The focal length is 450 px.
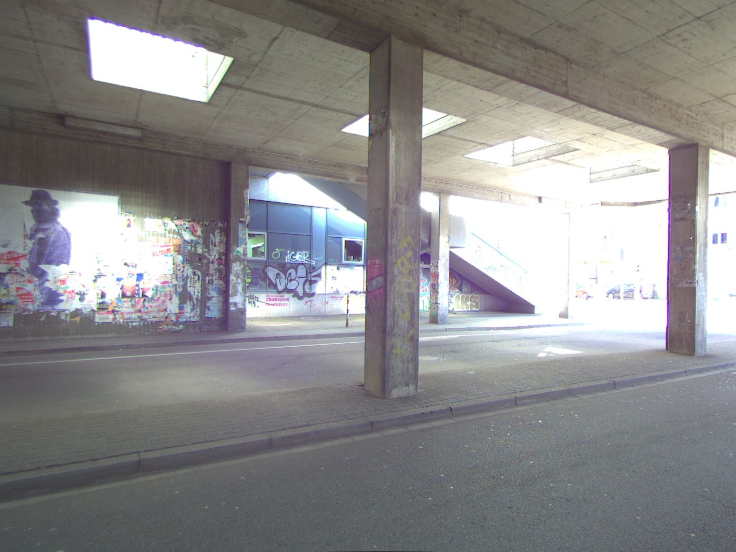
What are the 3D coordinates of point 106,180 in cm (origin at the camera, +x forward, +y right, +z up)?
(1118, -630, 221)

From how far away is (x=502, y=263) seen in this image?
19.9 metres

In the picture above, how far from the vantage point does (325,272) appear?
17.8 m

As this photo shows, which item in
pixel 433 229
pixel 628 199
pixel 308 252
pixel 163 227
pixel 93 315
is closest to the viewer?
pixel 93 315

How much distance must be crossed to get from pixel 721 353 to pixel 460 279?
12866mm

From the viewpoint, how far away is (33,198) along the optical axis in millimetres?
10478

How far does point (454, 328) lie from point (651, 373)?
746 centimetres

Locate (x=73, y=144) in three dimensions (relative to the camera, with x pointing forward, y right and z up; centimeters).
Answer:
(1091, -688, 296)

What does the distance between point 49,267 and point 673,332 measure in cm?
1360

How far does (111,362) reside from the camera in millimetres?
7933

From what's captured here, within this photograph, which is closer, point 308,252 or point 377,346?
point 377,346

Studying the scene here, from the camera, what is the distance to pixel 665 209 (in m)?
9.22

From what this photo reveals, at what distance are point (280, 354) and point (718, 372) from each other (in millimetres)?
7635

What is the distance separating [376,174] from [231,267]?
806cm

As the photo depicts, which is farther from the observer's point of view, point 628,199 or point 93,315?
point 628,199

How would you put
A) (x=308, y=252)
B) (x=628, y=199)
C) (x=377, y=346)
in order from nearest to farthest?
1. (x=377, y=346)
2. (x=308, y=252)
3. (x=628, y=199)

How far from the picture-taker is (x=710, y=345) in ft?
31.4

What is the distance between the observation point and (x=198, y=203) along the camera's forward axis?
40.0ft

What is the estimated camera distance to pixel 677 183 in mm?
8916

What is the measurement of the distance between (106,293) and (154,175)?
3009mm

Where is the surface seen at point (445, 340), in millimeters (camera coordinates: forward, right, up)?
(11099, 1928, -1527)

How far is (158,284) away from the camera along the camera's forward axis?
38.5 feet
